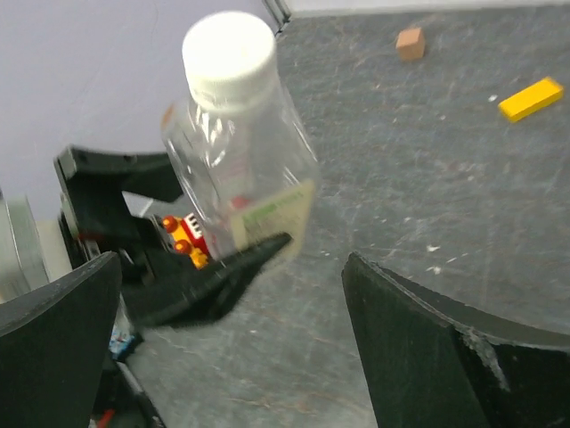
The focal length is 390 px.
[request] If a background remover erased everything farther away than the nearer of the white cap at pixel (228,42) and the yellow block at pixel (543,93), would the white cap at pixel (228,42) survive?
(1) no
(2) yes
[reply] (2) yes
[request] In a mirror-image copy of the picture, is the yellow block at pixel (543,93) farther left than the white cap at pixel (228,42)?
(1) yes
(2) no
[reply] (1) yes
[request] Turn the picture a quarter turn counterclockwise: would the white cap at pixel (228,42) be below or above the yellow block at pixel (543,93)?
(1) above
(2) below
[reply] (2) below
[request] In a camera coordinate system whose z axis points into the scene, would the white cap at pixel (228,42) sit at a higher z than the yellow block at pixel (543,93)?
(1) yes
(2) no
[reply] (2) no
